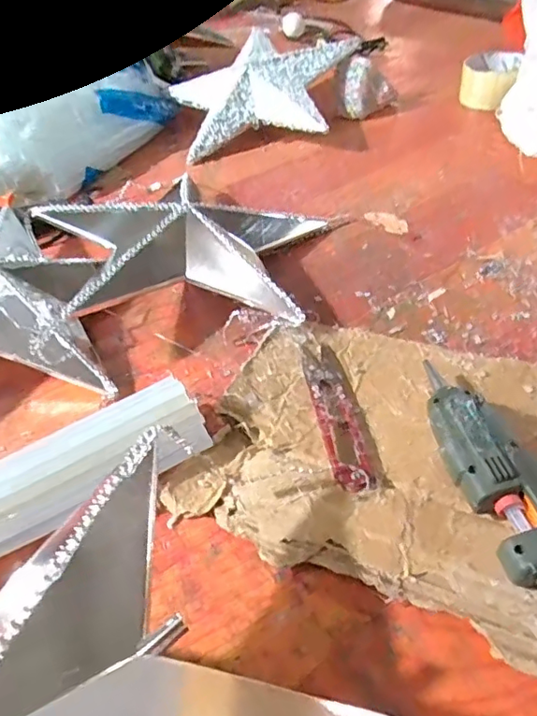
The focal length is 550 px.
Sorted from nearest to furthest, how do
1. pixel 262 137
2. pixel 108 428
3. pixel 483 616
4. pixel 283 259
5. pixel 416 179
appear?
pixel 483 616, pixel 108 428, pixel 283 259, pixel 416 179, pixel 262 137

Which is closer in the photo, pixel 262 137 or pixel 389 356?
pixel 389 356

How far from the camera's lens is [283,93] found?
24.76 inches

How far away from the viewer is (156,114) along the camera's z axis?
0.696 m

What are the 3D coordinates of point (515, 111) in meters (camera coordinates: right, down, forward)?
(0.255, -0.254, 0.568)

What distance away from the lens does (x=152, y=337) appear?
429mm

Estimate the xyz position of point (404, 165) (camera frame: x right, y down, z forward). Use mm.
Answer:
(147, -207, 594)

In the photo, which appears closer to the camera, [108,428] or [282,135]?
[108,428]

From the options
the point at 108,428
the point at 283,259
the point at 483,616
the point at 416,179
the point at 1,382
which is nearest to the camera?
the point at 483,616

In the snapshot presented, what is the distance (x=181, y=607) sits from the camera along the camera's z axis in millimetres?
276

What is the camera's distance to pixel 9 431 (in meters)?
0.376

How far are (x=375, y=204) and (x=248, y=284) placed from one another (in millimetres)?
199

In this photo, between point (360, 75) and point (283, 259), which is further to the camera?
point (360, 75)

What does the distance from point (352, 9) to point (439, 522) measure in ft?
4.131

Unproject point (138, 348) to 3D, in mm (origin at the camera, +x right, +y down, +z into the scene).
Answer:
(-99, -8, 423)

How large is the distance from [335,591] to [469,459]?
9.5cm

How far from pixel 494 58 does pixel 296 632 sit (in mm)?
715

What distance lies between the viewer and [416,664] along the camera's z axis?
0.246m

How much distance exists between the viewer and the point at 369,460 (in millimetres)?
314

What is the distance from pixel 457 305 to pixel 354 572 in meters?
0.231

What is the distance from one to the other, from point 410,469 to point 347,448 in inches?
1.46

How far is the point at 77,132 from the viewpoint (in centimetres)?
62.5

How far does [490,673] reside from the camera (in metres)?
0.239
